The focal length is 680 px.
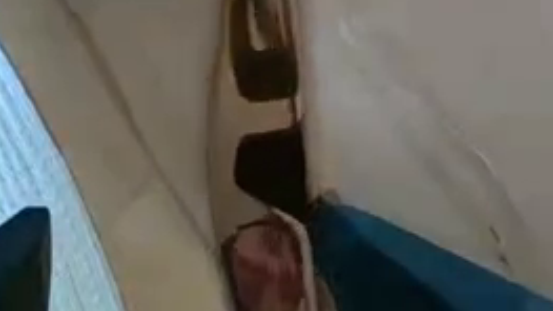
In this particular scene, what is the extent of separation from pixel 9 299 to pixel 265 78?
5.8cm

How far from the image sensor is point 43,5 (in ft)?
0.466

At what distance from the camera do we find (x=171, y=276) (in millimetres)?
137

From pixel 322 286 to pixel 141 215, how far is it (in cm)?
4.1

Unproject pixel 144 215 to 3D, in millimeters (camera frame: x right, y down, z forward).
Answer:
(-27, 12, 138)

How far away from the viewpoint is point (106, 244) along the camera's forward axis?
0.478ft

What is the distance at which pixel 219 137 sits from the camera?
0.124m

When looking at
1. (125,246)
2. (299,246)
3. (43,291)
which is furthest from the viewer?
(125,246)

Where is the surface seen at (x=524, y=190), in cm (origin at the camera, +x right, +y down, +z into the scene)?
(3.2, 0.4, 10.0)

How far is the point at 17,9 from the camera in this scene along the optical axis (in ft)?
0.480

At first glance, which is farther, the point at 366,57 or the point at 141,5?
the point at 141,5

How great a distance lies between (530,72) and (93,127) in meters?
0.084

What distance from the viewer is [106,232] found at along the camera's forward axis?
14.5cm

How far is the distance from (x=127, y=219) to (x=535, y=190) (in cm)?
7.7

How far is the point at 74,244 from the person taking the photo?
0.148 meters

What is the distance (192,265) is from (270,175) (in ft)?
0.088

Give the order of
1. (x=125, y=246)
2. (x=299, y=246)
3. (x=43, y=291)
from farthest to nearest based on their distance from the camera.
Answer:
(x=125, y=246) > (x=299, y=246) > (x=43, y=291)

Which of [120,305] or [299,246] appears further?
[120,305]

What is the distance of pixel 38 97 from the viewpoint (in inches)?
5.80

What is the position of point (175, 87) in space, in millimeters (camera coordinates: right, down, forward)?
(-19, -13, 127)

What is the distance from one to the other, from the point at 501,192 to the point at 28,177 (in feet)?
0.326

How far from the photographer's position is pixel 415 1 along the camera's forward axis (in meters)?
0.102

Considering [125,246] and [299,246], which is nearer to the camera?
[299,246]
